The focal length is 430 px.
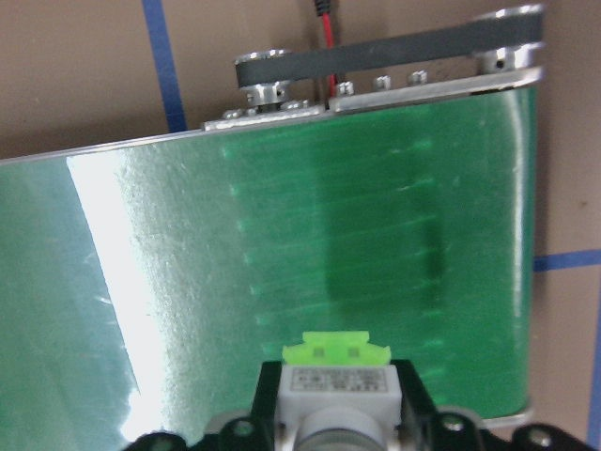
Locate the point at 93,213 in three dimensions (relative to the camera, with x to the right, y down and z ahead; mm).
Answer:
(-82, -4, 169)

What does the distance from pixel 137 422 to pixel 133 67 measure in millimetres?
171

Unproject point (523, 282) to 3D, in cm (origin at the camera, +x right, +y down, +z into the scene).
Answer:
(8.9, 2.3, 17.5)

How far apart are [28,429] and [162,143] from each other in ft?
0.499

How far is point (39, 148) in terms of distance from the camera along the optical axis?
231mm

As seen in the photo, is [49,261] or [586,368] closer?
[49,261]

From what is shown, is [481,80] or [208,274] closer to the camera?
[481,80]

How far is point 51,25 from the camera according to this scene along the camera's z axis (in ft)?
0.698

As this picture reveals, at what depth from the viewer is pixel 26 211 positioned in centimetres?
16.9

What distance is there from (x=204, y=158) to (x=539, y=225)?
0.615 ft

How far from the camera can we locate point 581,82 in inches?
8.57

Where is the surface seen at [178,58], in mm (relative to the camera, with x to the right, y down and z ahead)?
(-63, -83, 217)

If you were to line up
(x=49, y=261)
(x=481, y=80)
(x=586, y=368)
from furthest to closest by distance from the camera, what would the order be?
(x=586, y=368) > (x=49, y=261) > (x=481, y=80)

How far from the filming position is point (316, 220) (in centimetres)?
16.8

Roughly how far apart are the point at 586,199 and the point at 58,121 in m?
0.285

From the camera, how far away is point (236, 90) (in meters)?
0.221

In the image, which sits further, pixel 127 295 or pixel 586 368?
pixel 586 368

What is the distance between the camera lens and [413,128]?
6.13 inches

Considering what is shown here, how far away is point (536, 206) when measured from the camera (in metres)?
0.237

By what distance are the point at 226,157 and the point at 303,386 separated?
0.277 feet

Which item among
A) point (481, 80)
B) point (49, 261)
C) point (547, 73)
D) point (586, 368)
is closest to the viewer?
point (481, 80)

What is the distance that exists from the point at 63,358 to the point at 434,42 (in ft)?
0.650

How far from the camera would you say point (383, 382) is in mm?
133
